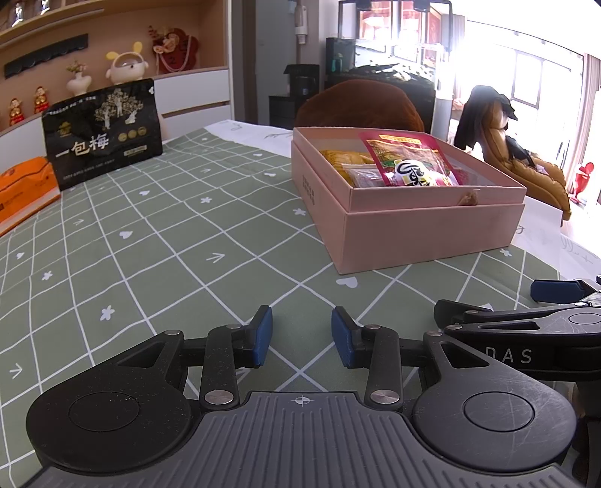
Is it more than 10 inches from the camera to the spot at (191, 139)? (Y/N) Y.
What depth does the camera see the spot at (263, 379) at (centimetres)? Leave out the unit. 13.8
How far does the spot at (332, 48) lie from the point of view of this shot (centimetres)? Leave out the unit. 185.3
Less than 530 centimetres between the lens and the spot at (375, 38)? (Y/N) Y.
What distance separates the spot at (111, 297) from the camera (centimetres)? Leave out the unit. 18.0
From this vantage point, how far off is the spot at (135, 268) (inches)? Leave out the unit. 8.2
